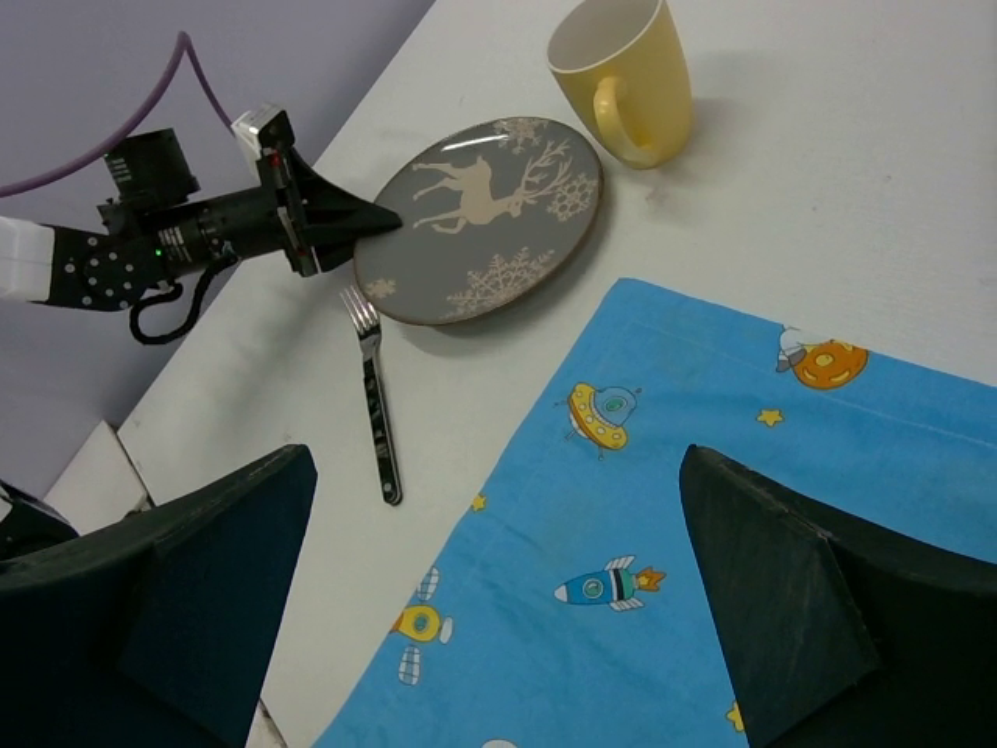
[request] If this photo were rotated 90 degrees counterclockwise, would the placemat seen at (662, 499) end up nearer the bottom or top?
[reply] top
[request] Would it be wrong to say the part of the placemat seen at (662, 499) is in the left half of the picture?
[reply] yes
